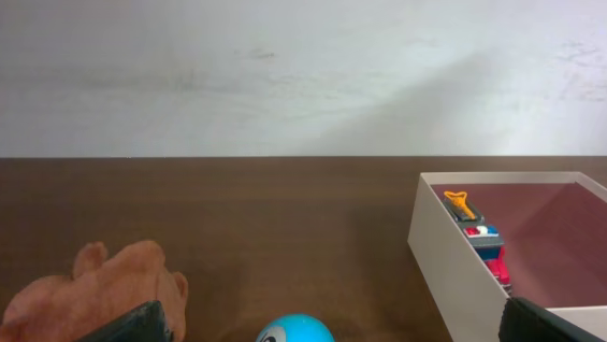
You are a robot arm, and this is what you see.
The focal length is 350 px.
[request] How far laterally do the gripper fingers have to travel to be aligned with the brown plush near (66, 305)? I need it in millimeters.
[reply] 175 mm left
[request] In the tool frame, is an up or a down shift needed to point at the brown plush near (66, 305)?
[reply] down
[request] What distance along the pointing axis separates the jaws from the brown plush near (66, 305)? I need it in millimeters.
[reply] ~96 mm
